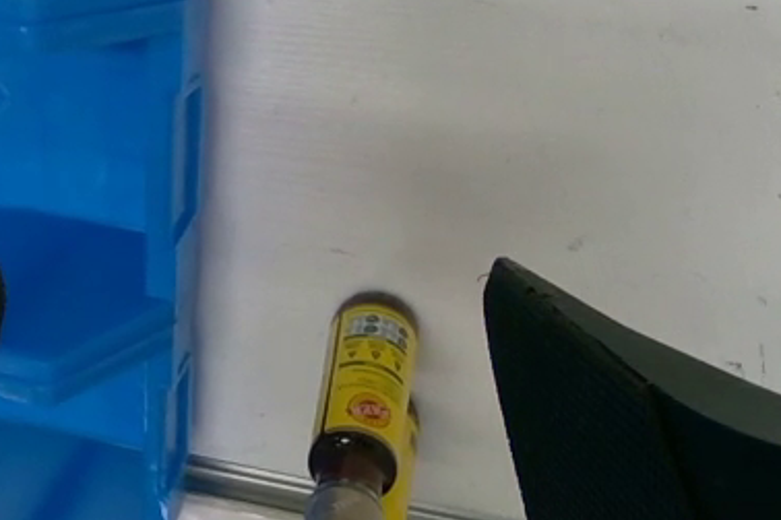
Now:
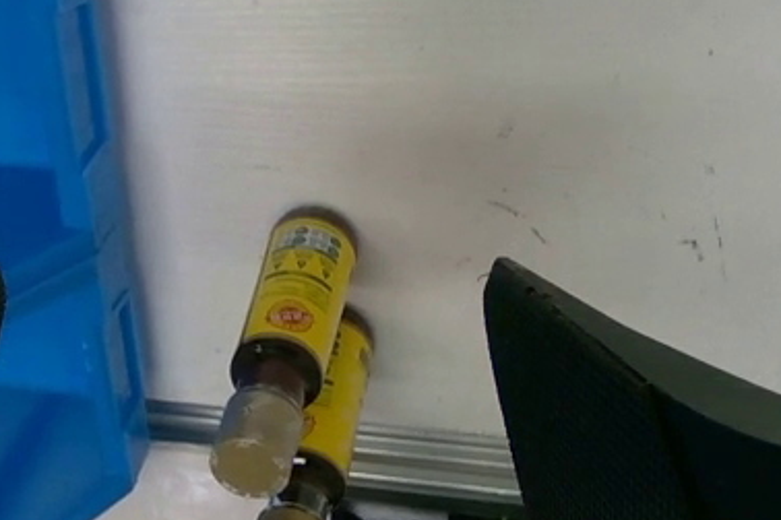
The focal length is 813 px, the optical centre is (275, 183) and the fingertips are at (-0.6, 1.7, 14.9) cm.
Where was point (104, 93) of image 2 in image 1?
[199, 170]
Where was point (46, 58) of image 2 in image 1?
[159, 139]
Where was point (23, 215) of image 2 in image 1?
[106, 277]
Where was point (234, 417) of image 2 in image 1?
[324, 514]
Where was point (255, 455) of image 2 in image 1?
out of view
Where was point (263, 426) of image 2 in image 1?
out of view
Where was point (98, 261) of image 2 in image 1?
[174, 330]
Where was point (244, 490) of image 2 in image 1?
out of view
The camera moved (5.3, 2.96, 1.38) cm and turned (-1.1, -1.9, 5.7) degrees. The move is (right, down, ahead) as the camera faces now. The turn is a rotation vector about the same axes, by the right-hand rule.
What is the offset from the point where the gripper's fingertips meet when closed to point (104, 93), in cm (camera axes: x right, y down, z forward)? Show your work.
Match in image 1: (199, 170)
Lens distortion: small
Corrected for the turn = (199, 170) rotated by (1.1, 1.9, -5.7) degrees = (224, 161)
Parallax in x = 224 - 104 = 120 px
Pixels from centre = 224 - 275 = -51 px
Depth = (focal length * move right - pixels from centre * move ahead) / parallax = (813 * 5.3 - (-51) * 1.38) / 120 = (4308.9 - (-70.38)) / 120 = 4379.28 / 120 = 36.5 cm
Right of the camera = (x - centre x) * depth / focal length = (104 - 275) * 36.5 / 813 = -7.7 cm
Down from the camera = (y - centre y) * depth / focal length = (93 - 183) * 36.5 / 813 = -4.0 cm
From the fingertips = (right, down, depth) - fingertips = (-7.7, -4.0, 36.5) - (-0.6, 1.7, 14.9) = (-7.1, -5.7, 21.6) cm
Between the fingers? no
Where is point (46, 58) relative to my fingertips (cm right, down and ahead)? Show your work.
Match in image 1: (159, 139)
Lens distortion: small
Corrected for the turn = (159, 139) rotated by (1.1, 1.9, -5.7) degrees = (182, 134)
Parallax in x = 182 - 46 = 136 px
Pixels from centre = 182 - 275 = -93 px
Depth = (focal length * move right - pixels from centre * move ahead) / parallax = (813 * 5.3 - (-93) * 1.38) / 136 = (4308.9 - (-128.34)) / 136 = 4437.24 / 136 = 32.6 cm
Right of the camera = (x - centre x) * depth / focal length = (46 - 275) * 32.6 / 813 = -9.2 cm
Down from the camera = (y - centre y) * depth / focal length = (58 - 183) * 32.6 / 813 = -5.0 cm
From the fingertips = (right, down, depth) - fingertips = (-9.2, -5.0, 32.6) - (-0.6, 1.7, 14.9) = (-8.6, -6.7, 17.7) cm
Between the fingers? no
